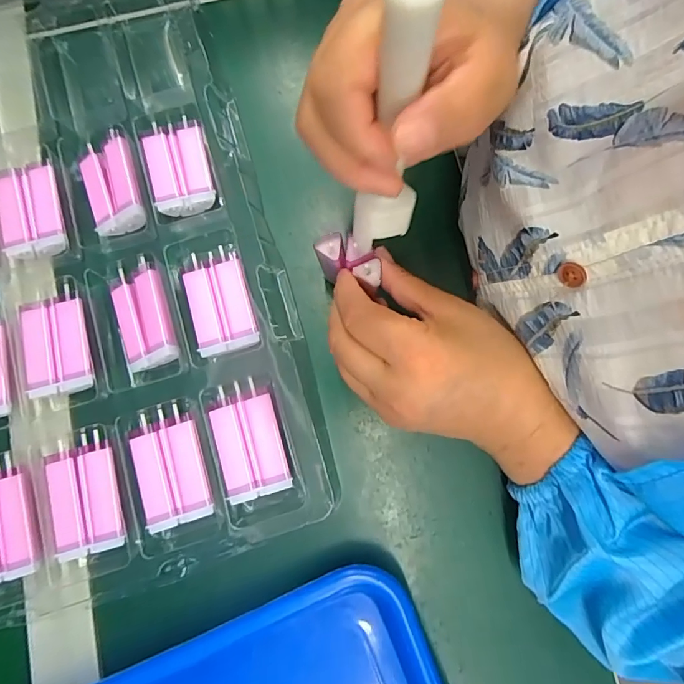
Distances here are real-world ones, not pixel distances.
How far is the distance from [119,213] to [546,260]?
0.872ft

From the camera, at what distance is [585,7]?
0.16 meters

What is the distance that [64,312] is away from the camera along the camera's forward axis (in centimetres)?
30.3

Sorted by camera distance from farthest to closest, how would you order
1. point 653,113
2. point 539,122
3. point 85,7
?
point 85,7, point 539,122, point 653,113

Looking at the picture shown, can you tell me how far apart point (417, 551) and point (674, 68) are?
0.28m

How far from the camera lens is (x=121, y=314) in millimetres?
306

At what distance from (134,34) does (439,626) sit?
47.6cm

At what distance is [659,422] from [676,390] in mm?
15

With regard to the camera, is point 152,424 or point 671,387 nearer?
point 671,387

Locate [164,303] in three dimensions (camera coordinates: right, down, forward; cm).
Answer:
(-11.3, -2.6, 29.3)

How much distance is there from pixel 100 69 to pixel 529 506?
45.4 centimetres

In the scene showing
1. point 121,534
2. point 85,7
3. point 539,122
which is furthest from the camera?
point 85,7

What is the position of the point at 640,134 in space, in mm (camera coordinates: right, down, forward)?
(117, -82, 167)

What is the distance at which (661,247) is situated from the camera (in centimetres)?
17.4

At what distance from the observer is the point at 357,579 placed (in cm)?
27.1

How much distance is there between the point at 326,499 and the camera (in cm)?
27.6

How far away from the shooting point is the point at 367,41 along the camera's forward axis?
0.15m

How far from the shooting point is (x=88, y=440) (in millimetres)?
298

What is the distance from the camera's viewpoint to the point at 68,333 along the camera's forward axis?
0.30m

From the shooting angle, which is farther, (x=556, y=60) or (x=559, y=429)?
(x=559, y=429)

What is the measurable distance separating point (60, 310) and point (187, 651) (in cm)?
21.7

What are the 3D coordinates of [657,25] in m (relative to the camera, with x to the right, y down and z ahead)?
(0.111, -0.111, 0.146)

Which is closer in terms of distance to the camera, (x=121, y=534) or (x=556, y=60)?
(x=556, y=60)
